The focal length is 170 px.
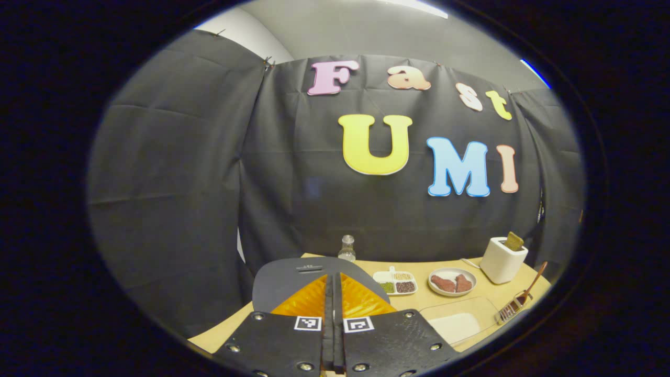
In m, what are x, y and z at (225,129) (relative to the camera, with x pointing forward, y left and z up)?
(0.700, 0.591, 0.378)

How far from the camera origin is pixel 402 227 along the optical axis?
0.727 meters

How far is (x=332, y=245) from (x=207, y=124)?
0.947 m

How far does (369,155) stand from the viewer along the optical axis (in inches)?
28.78

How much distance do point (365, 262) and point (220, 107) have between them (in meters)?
1.175

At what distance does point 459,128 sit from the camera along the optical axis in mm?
653

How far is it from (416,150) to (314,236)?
0.689m

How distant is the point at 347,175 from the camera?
761 millimetres

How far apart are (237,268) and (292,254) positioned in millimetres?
365

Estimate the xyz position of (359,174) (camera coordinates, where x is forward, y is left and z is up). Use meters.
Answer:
(0.753, -0.113, 0.087)

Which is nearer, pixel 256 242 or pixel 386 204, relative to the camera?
pixel 386 204

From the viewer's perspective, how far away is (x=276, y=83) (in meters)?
0.848

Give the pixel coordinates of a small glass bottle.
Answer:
[346, 248]

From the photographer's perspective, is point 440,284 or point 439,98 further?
point 439,98

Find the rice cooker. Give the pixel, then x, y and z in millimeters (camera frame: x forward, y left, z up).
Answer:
(293, 280), at (233, 69, -167)

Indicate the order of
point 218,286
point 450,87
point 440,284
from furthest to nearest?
point 450,87 > point 218,286 > point 440,284

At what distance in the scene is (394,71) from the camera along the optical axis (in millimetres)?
716

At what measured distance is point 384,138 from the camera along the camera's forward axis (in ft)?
2.406

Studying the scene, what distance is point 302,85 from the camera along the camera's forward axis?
81.2 centimetres
